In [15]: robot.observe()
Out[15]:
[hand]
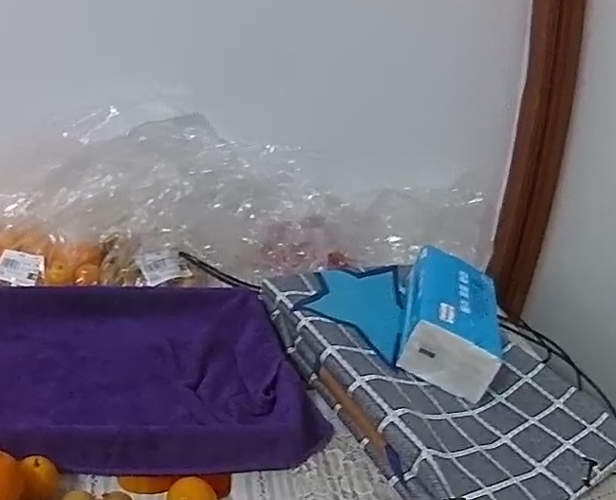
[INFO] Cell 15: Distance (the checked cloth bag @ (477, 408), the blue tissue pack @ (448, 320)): 86 millimetres.
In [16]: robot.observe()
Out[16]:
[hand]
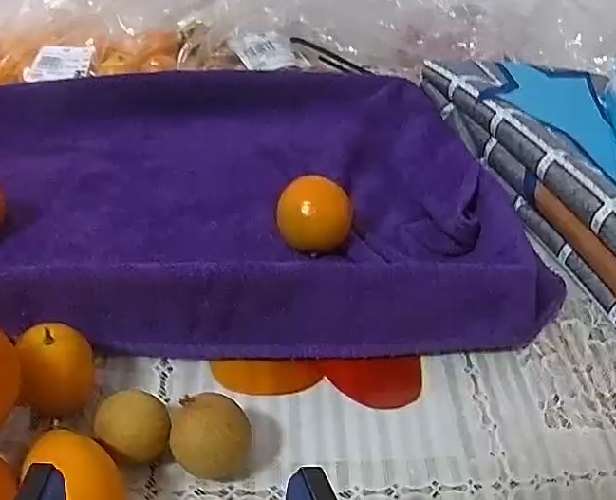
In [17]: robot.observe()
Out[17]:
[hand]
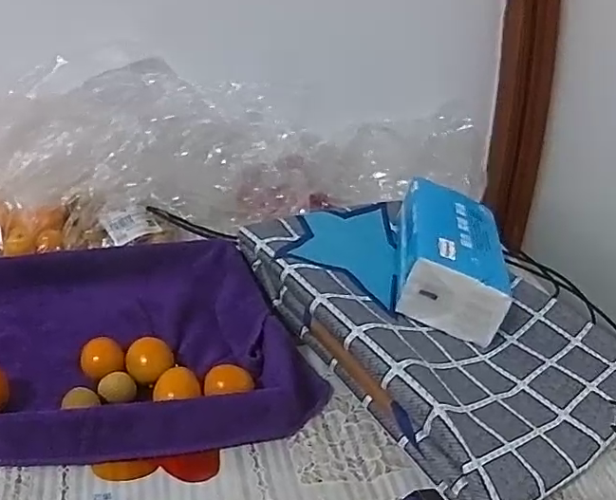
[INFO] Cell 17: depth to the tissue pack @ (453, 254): 455 millimetres.
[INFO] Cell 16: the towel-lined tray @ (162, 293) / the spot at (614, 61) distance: 481 millimetres.
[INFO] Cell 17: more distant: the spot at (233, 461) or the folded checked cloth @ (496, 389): The folded checked cloth @ (496, 389).
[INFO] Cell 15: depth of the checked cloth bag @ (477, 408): 503 millimetres.
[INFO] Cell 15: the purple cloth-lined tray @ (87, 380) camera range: 461 millimetres.
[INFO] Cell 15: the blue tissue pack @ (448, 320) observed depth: 498 millimetres.
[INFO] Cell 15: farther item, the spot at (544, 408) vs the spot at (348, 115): The spot at (348, 115).
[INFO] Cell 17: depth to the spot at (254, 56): 635 millimetres.
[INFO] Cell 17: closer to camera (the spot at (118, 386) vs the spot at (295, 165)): The spot at (118, 386).
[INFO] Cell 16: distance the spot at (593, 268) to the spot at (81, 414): 240 millimetres.
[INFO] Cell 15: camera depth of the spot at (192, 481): 354 millimetres.
